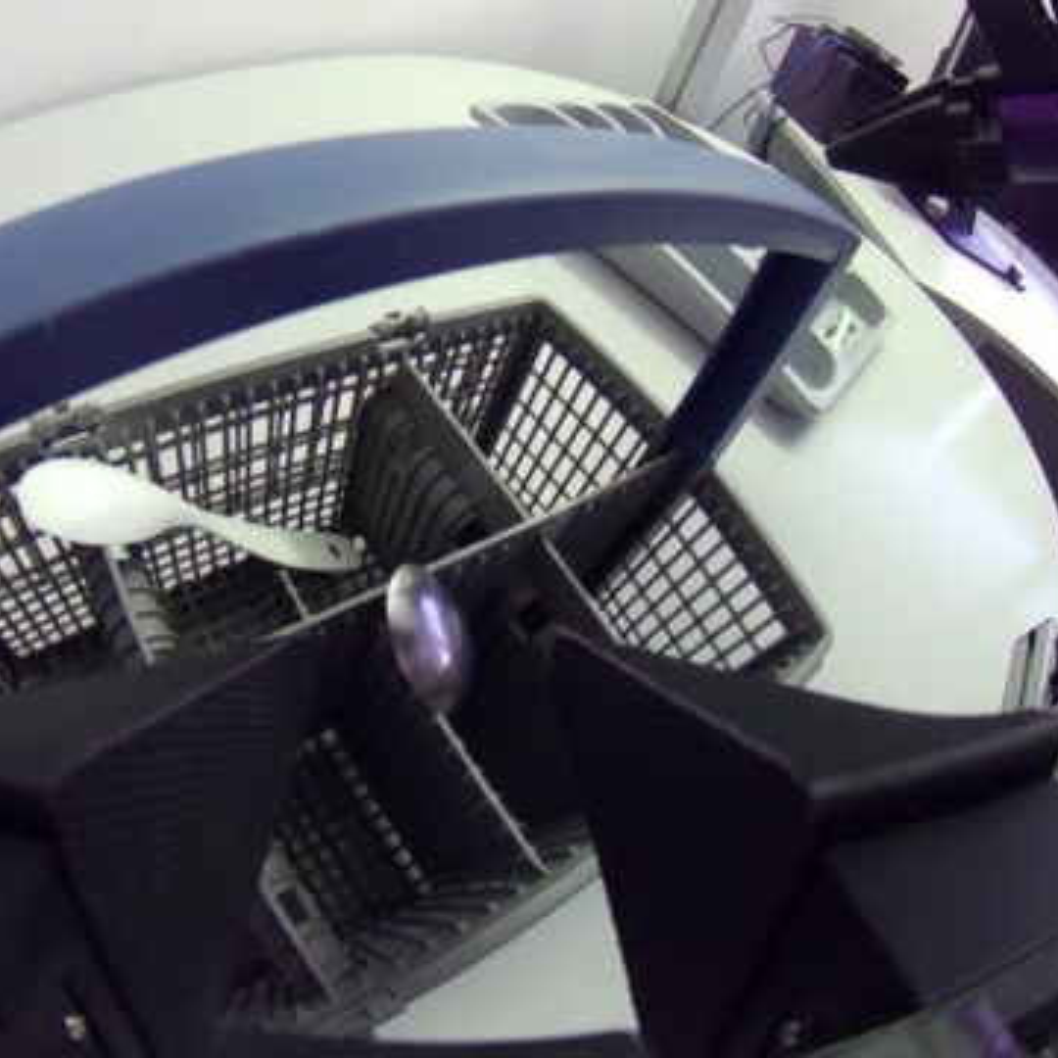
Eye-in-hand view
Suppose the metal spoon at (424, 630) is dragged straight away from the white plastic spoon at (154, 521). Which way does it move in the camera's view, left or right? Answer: right
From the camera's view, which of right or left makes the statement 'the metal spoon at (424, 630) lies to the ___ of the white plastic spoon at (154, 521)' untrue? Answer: left
